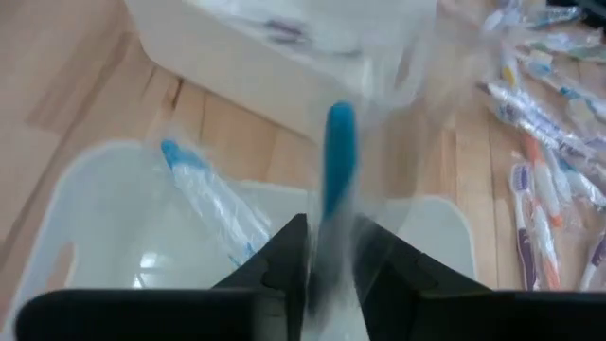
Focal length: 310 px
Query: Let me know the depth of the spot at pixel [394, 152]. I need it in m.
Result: 0.274 m
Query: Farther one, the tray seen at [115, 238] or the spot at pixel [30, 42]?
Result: the spot at pixel [30, 42]
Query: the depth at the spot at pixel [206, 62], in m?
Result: 0.202 m
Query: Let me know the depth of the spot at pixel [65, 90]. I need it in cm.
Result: 20.0 cm
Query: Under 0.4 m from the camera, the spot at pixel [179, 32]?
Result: yes
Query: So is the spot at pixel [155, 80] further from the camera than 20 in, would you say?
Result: no
